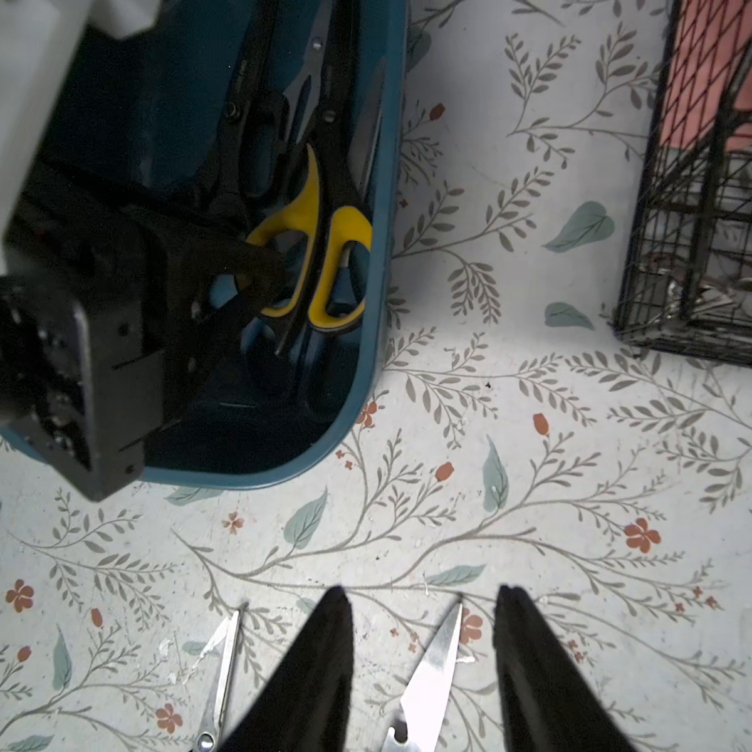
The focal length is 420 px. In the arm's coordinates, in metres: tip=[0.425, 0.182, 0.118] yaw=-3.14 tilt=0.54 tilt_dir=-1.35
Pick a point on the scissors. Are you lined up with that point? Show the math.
Scissors: pixel (428, 690)
Going straight down, the gripper lands at: (462, 497)
Gap right in the picture ≈ -0.015 m
Gap up in the picture ≈ -0.086 m
Picture right, in the arm's axes = (cos(yaw), sin(yaw)) = (cos(-3.14), sin(-3.14)) = (-1.000, -0.002)
Picture up, in the arm's axes = (-sin(yaw), cos(yaw)) = (0.002, -1.000)
Move = gap right * picture right + gap up * picture up = -0.015 * (-1.000, -0.002) + (-0.086) * (0.002, -1.000) = (0.015, 0.086) m
New position = tip + move = (0.425, 0.182) + (0.015, 0.086) = (0.440, 0.268) m
Length of the move = sqrt(0.015^2 + 0.086^2) = 0.087 m
Lined up (within 0.02 m)? 0.087 >= 0.02, so no
